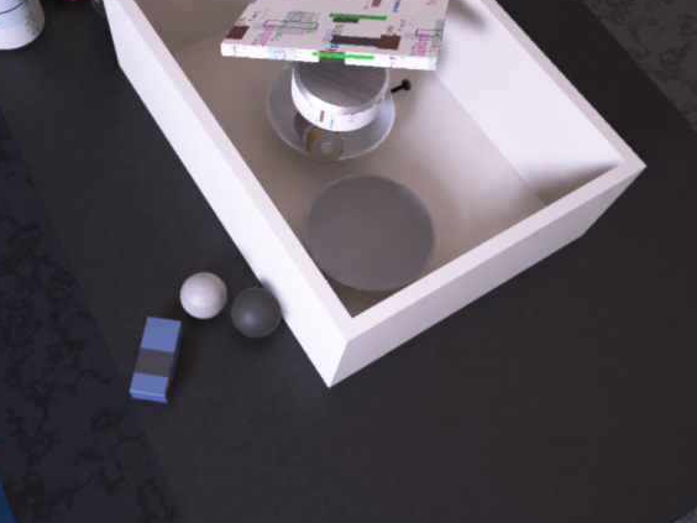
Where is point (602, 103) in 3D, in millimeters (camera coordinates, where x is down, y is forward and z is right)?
(-172, 761, 277)

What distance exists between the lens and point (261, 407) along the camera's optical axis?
1.848ft

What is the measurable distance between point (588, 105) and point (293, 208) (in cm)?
27.6

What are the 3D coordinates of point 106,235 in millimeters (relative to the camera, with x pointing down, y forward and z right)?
(-24, 614, -222)

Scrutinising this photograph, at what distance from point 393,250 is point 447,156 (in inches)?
5.05

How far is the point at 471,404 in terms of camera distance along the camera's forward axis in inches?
23.19

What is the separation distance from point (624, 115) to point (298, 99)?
37.9 centimetres

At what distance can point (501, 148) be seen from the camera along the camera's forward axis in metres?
0.708

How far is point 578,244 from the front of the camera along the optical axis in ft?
2.220

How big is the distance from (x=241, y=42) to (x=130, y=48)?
12.0 centimetres

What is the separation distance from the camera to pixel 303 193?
2.157 feet

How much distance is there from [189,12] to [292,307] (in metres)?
0.332

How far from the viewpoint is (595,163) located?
0.606 metres

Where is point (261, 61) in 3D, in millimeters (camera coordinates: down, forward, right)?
(-211, 722, -92)

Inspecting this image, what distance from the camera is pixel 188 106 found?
0.543 m

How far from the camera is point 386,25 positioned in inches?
23.58

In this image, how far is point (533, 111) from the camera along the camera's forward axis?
2.107 feet
